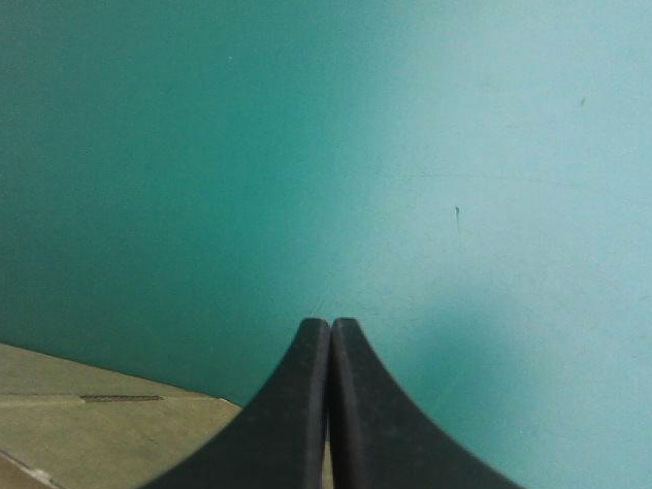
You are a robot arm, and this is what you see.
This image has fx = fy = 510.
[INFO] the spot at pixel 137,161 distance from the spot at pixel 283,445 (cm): 31
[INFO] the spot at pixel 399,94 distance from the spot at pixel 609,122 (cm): 12
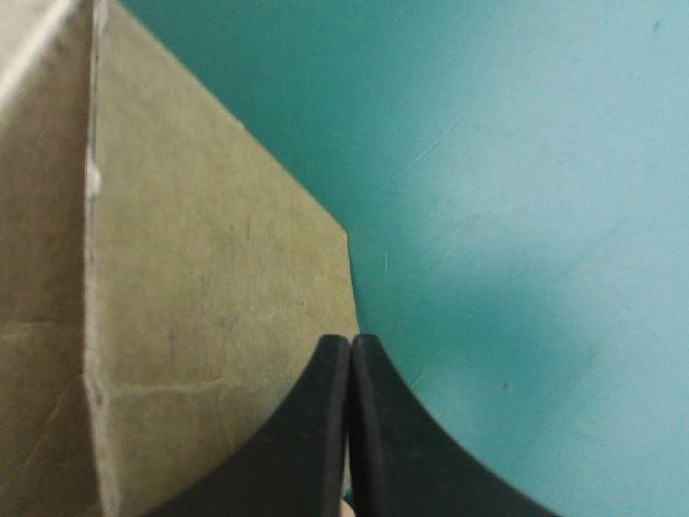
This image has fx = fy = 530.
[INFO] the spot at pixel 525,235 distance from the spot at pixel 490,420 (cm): 8
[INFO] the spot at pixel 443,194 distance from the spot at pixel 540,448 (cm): 12
